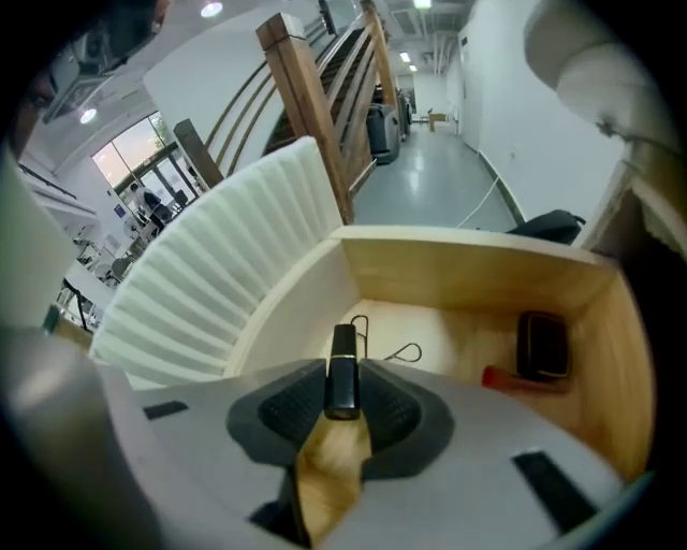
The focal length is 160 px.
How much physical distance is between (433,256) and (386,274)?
4.9cm

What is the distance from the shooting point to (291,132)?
147.2 cm

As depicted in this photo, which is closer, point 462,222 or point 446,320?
point 446,320

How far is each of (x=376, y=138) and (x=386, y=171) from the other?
41.1 cm

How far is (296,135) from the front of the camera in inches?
27.06

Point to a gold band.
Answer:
(342, 356)

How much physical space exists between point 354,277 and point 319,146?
89.1 cm

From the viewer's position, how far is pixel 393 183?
1.44 meters

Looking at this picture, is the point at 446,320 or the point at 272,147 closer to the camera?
the point at 446,320

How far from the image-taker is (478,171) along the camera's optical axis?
134.7 cm

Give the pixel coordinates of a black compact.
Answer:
(541, 345)

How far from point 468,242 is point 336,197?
992 mm

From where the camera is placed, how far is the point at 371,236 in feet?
0.40

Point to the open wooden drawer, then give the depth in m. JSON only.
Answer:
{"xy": [472, 269], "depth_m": 0.108}

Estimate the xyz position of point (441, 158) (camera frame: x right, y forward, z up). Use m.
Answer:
(1.277, 1.662, 1.590)

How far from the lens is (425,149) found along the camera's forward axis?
6.298ft

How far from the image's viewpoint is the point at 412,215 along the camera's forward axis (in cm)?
111.8

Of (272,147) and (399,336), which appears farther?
(272,147)

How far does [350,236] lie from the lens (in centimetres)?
13.1

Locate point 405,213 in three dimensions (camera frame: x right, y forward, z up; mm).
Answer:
(460, 1145, 501)
